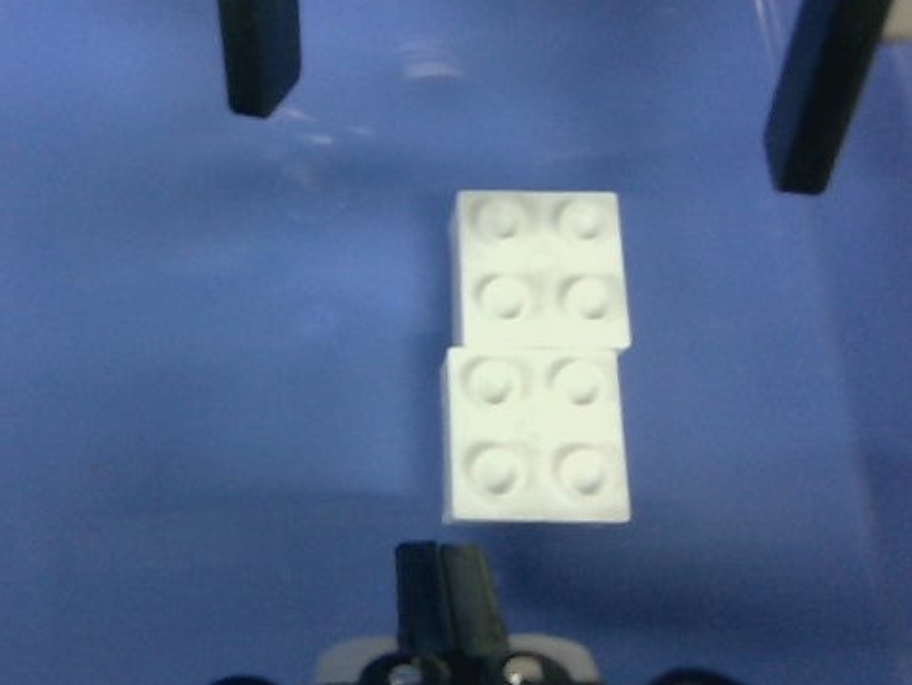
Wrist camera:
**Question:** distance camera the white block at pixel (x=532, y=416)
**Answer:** 164 millimetres from the camera.

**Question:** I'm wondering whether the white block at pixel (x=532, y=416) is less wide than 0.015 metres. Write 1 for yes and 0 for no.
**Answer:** 0

